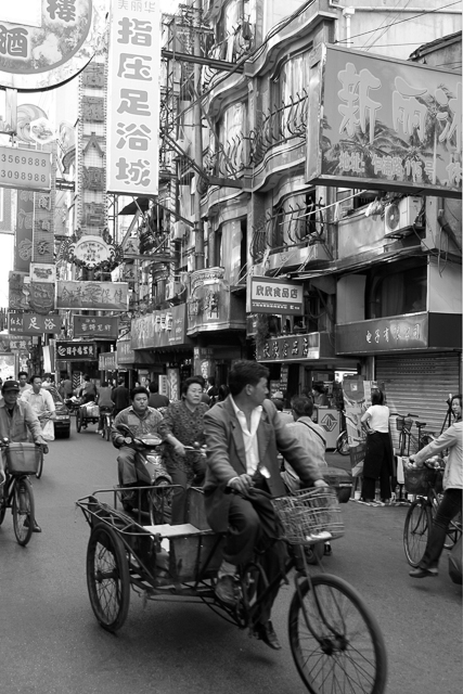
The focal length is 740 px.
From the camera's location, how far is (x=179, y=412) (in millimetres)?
8172

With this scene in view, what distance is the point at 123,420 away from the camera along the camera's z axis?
9.73m

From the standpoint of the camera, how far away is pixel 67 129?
222 feet

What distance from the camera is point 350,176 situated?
960cm

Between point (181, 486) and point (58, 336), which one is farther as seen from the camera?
point (58, 336)

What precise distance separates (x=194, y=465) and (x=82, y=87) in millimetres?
42744

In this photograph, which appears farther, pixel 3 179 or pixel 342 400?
pixel 342 400

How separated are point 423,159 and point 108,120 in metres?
9.82

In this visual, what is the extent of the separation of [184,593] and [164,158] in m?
28.1

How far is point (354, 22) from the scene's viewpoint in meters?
18.3

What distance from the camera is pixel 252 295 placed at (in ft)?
57.8

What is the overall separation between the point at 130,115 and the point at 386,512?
37.2ft

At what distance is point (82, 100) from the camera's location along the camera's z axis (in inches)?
1838

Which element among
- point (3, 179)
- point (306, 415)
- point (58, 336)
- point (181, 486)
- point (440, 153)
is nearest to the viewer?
point (181, 486)

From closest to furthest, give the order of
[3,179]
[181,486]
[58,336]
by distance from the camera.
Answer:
[181,486] → [3,179] → [58,336]

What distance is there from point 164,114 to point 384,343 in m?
17.5

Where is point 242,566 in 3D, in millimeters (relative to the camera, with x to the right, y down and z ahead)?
(68, 1374, 4660)

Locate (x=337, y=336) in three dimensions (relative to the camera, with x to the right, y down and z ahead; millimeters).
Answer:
(2469, -239, 17297)

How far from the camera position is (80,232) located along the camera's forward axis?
44281 mm

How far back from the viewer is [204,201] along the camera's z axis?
2584cm

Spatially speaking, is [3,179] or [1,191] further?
[1,191]

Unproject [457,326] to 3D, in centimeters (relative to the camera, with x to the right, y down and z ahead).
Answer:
(410, -36, 1355)

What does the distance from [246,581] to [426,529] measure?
11.2 ft
